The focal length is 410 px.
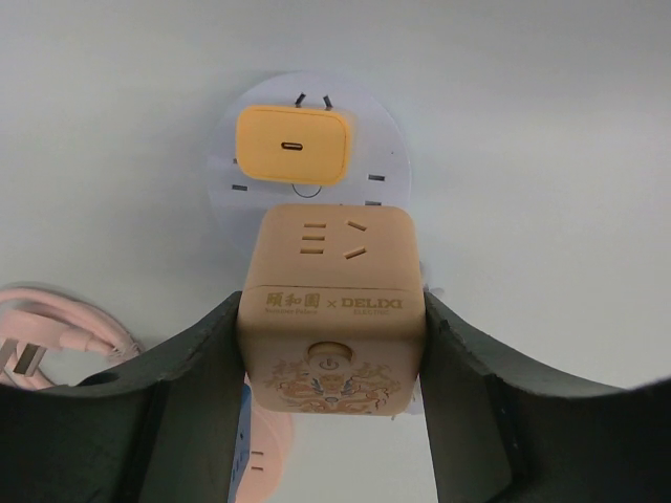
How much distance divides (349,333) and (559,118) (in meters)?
0.168

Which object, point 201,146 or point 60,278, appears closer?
point 201,146

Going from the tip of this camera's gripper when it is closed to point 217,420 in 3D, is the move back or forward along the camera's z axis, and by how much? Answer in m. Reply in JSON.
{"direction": "back", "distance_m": 0.045}

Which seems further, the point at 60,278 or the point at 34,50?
the point at 60,278

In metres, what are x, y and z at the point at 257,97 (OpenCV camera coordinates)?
(-0.037, -0.069, 0.192)

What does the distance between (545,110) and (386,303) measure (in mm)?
151

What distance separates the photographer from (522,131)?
208 mm

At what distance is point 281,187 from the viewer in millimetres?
201

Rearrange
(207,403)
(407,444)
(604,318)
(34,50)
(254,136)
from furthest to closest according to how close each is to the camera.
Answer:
(407,444) > (604,318) > (34,50) > (254,136) > (207,403)

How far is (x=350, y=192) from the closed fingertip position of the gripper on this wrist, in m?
0.068

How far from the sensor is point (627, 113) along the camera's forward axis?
204 millimetres

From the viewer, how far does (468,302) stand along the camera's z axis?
23.7cm

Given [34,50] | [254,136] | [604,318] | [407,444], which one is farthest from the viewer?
[407,444]

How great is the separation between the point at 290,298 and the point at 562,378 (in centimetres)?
7.2

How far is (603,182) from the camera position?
0.214m

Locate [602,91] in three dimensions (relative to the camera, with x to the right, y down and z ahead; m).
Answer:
(0.132, -0.076, 0.201)

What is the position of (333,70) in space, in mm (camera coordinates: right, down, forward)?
(-1, -88, 206)

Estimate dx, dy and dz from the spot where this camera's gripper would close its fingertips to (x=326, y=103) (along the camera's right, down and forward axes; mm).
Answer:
(-2, -83, 40)

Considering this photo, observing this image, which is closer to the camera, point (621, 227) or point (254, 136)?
point (254, 136)

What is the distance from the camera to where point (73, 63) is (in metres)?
0.214

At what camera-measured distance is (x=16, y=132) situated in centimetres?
22.7

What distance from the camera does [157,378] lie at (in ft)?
0.244

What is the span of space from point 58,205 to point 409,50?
0.700 feet

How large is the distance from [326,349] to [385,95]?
5.57 inches

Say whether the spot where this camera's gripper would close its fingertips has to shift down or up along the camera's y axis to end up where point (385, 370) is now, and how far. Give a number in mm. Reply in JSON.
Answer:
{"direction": "down", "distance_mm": 20}

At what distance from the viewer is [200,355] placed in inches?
3.64

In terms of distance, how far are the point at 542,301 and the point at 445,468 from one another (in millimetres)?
154
